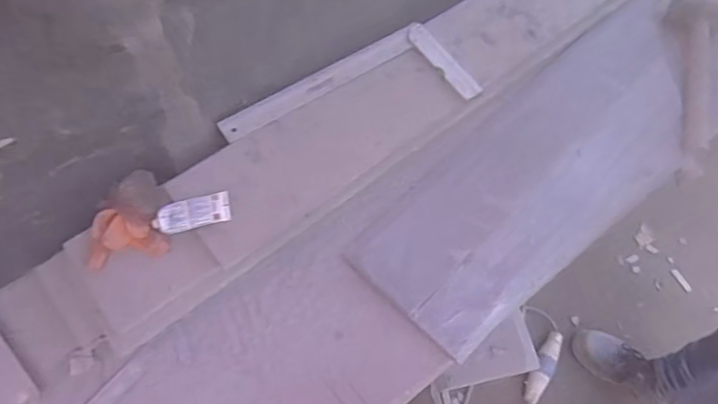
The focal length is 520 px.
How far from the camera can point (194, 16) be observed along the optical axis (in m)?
0.599

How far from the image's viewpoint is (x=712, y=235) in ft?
5.291

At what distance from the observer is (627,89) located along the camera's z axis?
884 millimetres

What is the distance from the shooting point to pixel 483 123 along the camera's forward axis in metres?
0.817

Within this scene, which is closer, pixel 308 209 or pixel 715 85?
pixel 308 209

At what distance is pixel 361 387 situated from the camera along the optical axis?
663 millimetres

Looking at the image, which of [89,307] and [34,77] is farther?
[89,307]

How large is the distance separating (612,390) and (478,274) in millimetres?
912

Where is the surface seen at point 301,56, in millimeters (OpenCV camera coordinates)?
(-86, -217, 779)

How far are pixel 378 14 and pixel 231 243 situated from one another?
1.413 feet

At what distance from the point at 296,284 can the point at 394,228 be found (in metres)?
0.159

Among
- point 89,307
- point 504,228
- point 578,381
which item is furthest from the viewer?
point 578,381

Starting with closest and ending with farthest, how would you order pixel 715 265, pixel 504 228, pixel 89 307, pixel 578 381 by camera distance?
pixel 89 307
pixel 504 228
pixel 578 381
pixel 715 265

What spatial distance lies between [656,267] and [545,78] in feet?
3.335

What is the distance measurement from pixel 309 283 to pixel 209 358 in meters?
0.162

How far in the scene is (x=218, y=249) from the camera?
2.205ft

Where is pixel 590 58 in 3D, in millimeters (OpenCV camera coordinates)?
(409, -253, 920)

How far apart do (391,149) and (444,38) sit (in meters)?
0.220

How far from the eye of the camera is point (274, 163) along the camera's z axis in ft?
2.387

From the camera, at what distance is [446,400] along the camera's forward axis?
1.373 metres

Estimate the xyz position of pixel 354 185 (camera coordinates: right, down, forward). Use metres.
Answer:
(-0.006, -0.023, 0.747)

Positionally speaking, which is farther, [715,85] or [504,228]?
[715,85]

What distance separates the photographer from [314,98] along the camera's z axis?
76.5 centimetres
